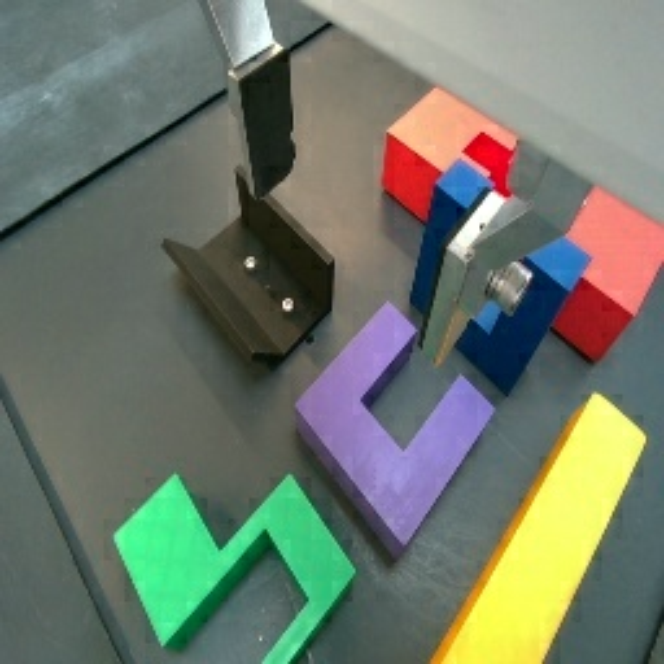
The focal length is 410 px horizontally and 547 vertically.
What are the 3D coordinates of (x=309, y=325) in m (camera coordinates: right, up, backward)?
(-0.012, 0.004, -0.339)

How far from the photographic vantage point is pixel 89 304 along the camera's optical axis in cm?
35.7

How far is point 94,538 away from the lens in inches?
10.70

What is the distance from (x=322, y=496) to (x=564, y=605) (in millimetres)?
150

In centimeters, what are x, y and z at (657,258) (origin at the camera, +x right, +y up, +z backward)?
(25.7, 4.3, -30.9)

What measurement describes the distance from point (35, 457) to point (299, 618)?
21.9 centimetres

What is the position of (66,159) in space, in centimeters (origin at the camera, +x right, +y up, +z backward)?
(-26.3, 13.1, -40.8)

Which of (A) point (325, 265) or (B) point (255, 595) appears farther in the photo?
(A) point (325, 265)

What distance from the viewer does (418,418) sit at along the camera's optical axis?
0.311 m

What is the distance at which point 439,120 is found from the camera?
38.5cm

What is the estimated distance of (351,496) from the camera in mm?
278

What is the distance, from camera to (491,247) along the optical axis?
0.350ft

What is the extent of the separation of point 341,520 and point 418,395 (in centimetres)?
9.6

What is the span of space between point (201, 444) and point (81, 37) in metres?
0.352

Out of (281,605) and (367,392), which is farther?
(367,392)

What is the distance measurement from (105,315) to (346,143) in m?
0.281

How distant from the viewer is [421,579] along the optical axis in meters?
0.262

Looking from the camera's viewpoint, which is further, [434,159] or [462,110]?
[462,110]

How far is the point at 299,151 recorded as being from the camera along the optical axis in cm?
44.7

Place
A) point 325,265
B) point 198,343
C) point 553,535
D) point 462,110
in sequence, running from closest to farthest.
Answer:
point 553,535, point 325,265, point 198,343, point 462,110

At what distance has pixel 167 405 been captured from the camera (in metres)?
0.314

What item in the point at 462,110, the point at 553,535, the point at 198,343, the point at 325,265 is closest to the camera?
the point at 553,535

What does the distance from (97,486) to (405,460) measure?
0.715 feet
